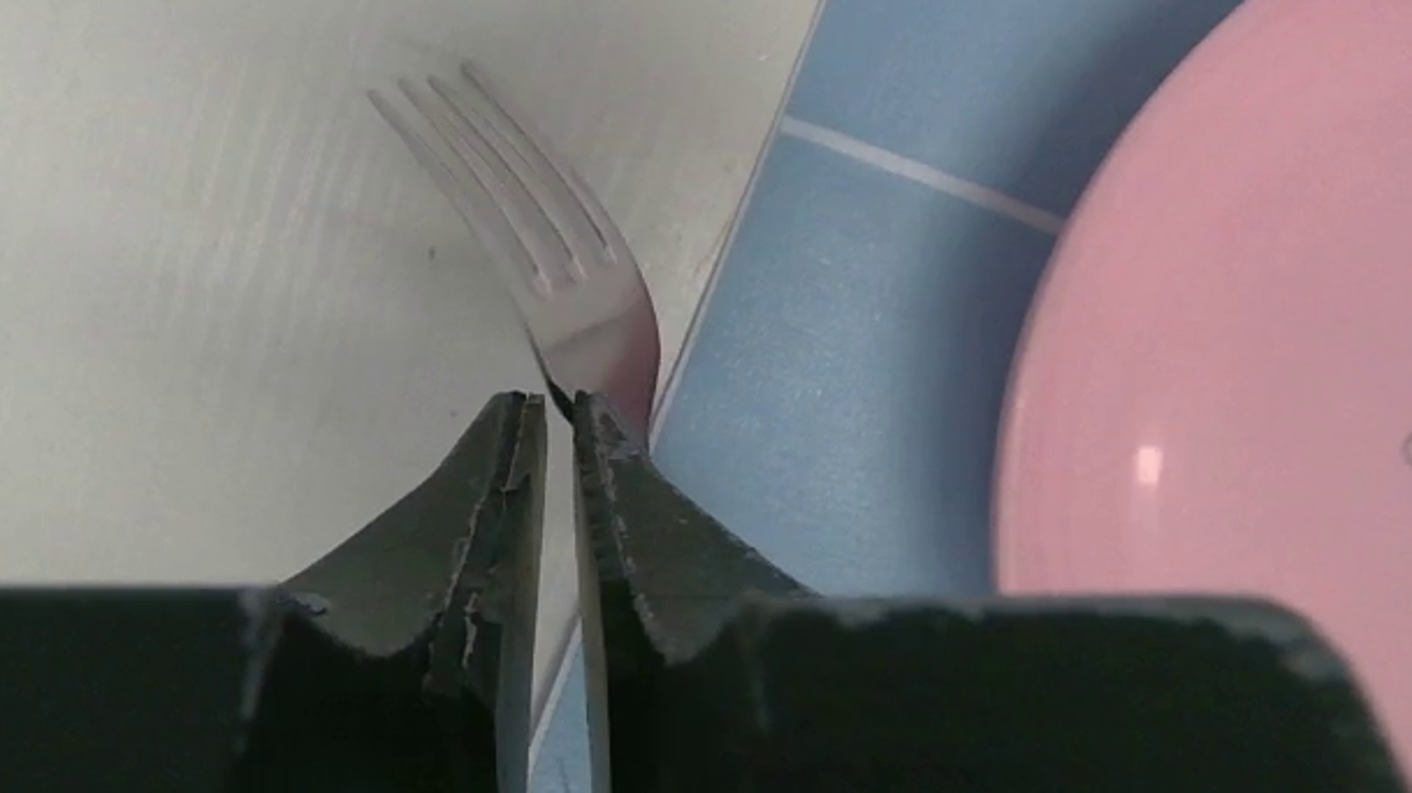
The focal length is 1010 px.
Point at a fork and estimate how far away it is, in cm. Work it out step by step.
Position in the image: (548, 235)
Endpoints: (442, 79), (650, 420)
Size in the image = √((650 - 442)² + (420 - 79)²) = 399 px
True size ≈ 6.7 cm
Distance = focal length × true size / size in the image = 1010 × 6.7 / 399 = 17.0 cm
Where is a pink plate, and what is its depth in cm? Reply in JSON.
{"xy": [1271, 409], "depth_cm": 16.8}
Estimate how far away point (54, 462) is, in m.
0.177
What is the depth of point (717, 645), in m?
0.034
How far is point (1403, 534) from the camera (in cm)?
17.0
